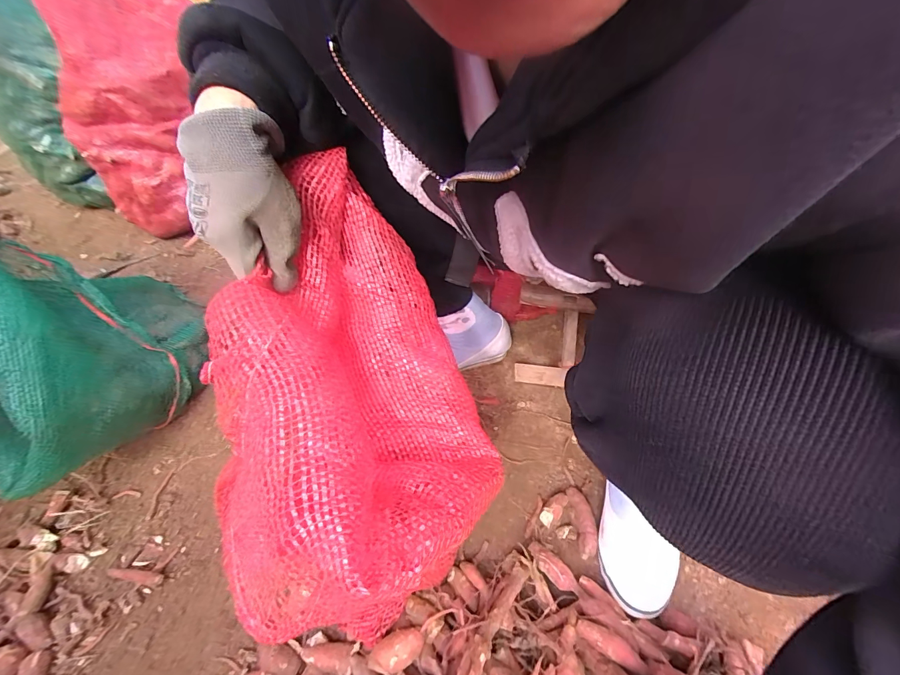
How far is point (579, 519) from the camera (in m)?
0.482
